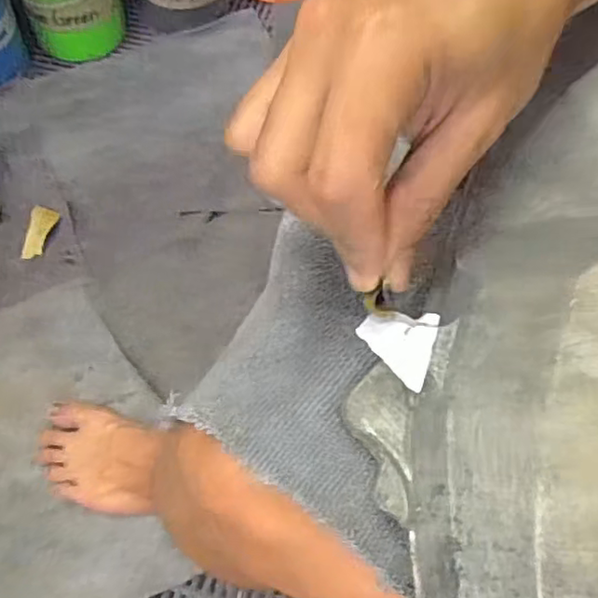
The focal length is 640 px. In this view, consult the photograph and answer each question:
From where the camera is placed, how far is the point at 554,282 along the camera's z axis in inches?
7.92

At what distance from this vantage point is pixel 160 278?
80.7cm

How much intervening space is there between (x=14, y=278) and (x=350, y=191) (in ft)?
2.350

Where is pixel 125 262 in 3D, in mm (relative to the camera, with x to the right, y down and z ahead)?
(-223, -47, 813)

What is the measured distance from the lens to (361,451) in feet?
0.746

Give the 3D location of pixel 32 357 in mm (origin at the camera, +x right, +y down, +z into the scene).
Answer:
(-316, 69, 744)

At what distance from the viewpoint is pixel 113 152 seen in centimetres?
89.7

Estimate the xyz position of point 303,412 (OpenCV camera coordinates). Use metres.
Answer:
(0.001, 0.041, 0.230)

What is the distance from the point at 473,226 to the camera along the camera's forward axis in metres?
0.259

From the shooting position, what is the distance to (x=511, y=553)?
0.559 ft

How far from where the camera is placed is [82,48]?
3.151 feet

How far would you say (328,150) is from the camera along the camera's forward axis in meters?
0.180

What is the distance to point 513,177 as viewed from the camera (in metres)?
0.262

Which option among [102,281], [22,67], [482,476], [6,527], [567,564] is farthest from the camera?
[22,67]

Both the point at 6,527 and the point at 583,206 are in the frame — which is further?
the point at 6,527

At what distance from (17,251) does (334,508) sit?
717 millimetres

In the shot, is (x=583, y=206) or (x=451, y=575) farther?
(x=583, y=206)

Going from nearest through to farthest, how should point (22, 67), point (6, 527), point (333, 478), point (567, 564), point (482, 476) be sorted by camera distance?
point (567, 564), point (482, 476), point (333, 478), point (6, 527), point (22, 67)

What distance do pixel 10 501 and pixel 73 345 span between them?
18.7 centimetres

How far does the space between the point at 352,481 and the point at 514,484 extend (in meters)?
0.064

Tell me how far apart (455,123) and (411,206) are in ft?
0.093

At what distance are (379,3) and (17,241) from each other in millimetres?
747
